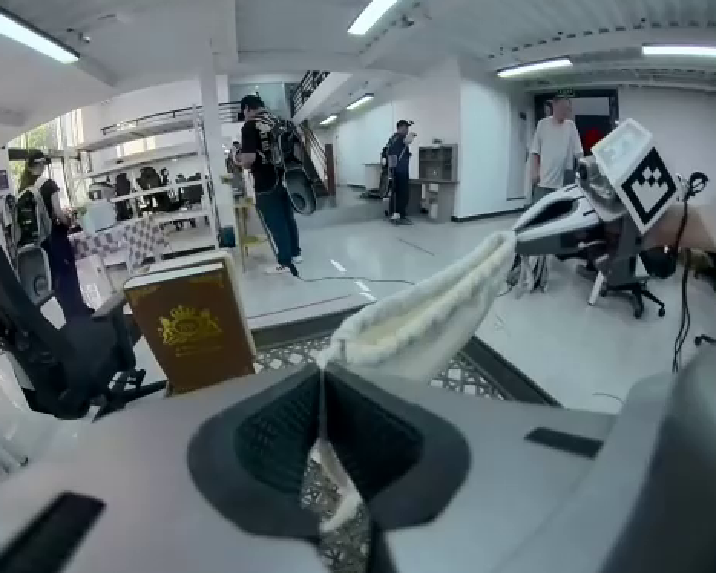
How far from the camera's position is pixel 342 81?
332.9cm

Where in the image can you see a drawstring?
(333, 478)

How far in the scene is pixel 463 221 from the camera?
3937mm

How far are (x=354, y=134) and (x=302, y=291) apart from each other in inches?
210.10

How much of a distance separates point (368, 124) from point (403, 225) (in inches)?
123.72

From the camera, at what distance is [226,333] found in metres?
0.325

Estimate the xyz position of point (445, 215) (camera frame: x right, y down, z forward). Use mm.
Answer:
(1556, -1205, 3872)

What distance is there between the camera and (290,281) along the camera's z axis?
7.200 ft

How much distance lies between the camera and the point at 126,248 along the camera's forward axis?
1.267 m

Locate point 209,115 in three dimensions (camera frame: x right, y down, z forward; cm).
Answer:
(-206.4, -241.2, 229.4)

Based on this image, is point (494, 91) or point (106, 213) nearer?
point (106, 213)

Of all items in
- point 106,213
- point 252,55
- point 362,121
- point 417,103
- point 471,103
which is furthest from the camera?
point 362,121

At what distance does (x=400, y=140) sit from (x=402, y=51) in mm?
1500

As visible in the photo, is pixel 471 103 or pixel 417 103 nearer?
pixel 471 103

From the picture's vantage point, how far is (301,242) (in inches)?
123.98

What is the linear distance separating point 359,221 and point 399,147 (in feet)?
4.840

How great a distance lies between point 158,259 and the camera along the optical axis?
1.834 m

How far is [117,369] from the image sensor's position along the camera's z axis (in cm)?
57.7
